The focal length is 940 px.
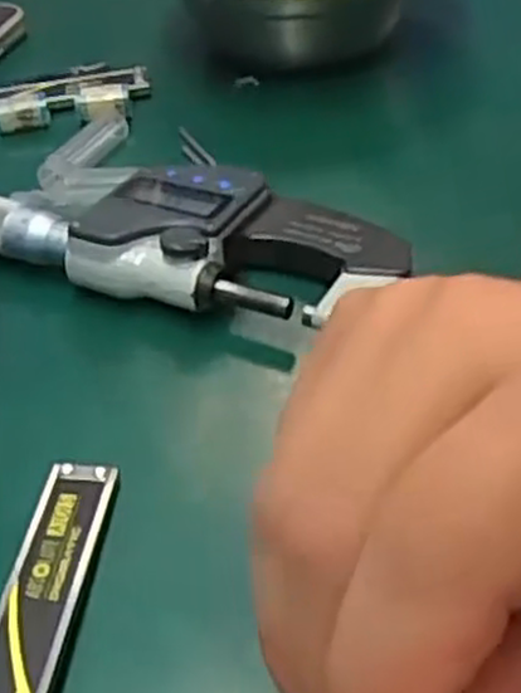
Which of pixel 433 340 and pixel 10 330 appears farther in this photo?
pixel 10 330

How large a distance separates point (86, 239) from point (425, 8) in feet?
0.74

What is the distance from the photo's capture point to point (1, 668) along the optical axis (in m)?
0.19

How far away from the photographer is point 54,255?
0.922 ft

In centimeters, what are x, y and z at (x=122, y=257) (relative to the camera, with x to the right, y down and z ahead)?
(-4.0, -2.6, 26.7)

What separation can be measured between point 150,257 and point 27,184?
11.8cm

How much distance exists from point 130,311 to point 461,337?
0.14 metres

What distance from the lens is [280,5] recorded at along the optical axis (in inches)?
13.09

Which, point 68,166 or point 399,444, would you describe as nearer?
point 399,444

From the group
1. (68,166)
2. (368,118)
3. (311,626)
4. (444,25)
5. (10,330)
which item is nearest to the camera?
(311,626)

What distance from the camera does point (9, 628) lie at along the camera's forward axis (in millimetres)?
197

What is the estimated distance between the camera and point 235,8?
33.6cm

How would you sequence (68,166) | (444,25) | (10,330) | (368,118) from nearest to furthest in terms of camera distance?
(10,330), (68,166), (368,118), (444,25)

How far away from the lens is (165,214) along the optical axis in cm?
27.1

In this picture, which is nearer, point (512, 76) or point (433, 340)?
point (433, 340)

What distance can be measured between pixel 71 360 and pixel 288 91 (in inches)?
6.21

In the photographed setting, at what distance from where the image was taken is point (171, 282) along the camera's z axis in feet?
0.86

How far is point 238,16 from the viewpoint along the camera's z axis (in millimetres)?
341

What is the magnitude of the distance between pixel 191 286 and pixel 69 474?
0.210 ft

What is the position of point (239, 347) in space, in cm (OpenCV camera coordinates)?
(-0.6, 0.0, 26.5)

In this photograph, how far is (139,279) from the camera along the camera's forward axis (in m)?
0.27

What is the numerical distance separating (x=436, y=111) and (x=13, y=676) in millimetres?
250

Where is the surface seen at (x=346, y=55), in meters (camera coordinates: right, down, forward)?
(0.035, -0.117, 0.370)
